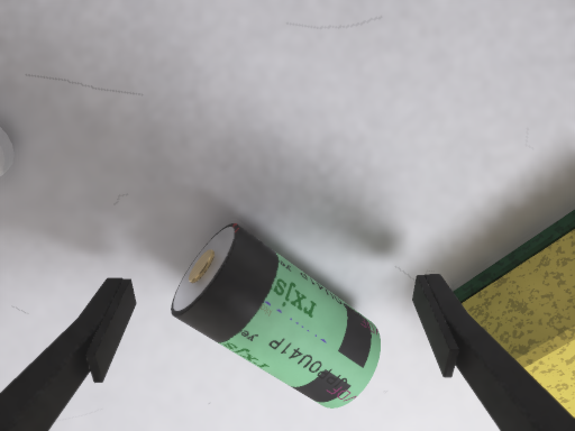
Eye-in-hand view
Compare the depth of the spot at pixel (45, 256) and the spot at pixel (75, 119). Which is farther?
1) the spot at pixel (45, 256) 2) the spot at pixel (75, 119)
1
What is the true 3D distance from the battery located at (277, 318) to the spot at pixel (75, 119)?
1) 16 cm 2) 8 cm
2
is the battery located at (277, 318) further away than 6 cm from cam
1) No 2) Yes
2
